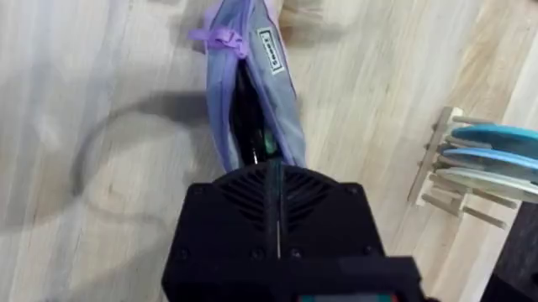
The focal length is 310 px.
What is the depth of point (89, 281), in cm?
33.4
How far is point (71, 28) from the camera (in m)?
0.28
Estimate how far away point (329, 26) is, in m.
0.33
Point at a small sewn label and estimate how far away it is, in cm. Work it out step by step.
Pixel: (266, 34)
Opposite edges: (263, 28), (278, 72)
Size in the image = √((278 - 263)² + (72 - 28)²) = 46 px
Real size ≈ 4.0 cm
Distance from the camera = focal length × real size / size in the image = 310 × 4.0 / 46 = 27.0 cm
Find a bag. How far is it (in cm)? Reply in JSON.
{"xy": [239, 33], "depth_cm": 22.7}
